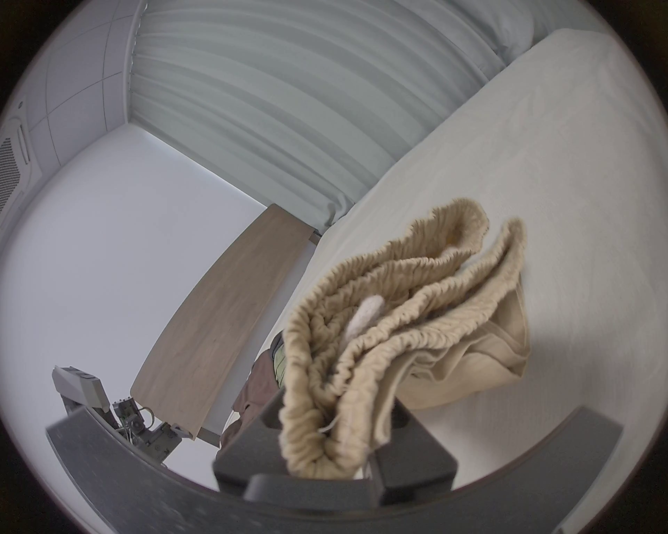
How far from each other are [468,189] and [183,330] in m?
1.161

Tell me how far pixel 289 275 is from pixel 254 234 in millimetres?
365

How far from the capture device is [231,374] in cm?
73.6

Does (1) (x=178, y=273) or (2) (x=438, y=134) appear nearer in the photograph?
(2) (x=438, y=134)

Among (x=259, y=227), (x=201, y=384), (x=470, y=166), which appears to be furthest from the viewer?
(x=259, y=227)

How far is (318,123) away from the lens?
78.8cm

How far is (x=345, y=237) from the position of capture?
0.756 meters

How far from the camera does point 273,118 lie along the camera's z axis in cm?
83.6

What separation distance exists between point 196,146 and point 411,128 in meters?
1.474

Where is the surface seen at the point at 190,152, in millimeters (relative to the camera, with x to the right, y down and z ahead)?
(-1151, -928, 1052)

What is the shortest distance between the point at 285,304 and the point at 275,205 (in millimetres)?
745

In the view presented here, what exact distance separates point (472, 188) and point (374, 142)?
0.783 meters

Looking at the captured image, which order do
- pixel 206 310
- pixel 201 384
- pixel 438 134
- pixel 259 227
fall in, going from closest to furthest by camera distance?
1. pixel 438 134
2. pixel 201 384
3. pixel 206 310
4. pixel 259 227

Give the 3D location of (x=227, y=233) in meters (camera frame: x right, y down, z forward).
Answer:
(-0.710, -0.228, 1.099)

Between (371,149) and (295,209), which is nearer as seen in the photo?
(371,149)

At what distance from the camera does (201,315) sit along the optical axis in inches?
30.89

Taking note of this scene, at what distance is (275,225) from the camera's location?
1.226m

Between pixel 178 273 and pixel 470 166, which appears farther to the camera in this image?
pixel 178 273

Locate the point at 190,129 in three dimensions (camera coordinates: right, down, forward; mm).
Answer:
(-1068, -1032, 910)

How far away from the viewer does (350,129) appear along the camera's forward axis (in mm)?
787

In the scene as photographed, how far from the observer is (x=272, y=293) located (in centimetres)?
102.4

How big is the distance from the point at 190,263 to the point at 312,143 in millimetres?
1006

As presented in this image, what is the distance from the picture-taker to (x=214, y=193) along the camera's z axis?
1155 mm
